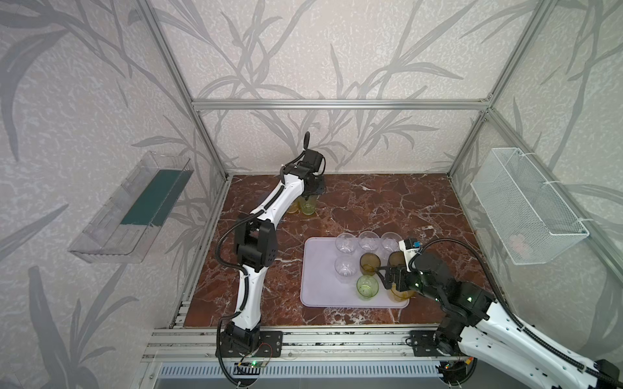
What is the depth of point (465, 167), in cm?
118.2
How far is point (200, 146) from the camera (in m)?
1.075
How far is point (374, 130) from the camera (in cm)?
109.6
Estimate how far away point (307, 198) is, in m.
0.838
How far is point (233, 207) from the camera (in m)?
1.107
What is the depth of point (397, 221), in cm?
105.7
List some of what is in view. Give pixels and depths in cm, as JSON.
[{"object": "clear cup", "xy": [345, 242], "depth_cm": 92.7}, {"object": "clear cup", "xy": [369, 241], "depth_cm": 93.7}, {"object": "lilac plastic tray", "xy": [329, 276], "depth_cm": 89.3}, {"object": "green cup back", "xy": [367, 285], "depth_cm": 86.2}]
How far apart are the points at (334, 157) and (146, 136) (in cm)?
76.1
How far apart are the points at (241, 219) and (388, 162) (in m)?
0.885
